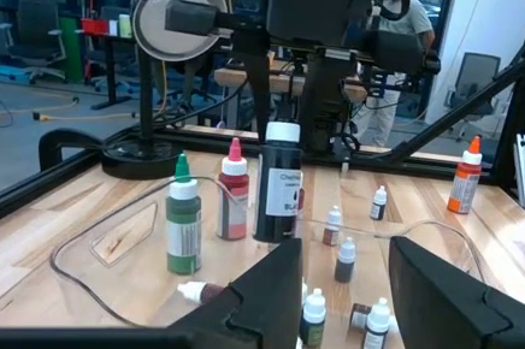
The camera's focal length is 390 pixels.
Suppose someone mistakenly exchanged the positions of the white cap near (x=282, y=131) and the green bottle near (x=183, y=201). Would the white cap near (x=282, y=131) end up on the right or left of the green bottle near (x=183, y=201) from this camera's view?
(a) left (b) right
a
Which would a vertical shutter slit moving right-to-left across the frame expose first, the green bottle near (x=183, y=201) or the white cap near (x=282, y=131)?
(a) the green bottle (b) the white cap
b
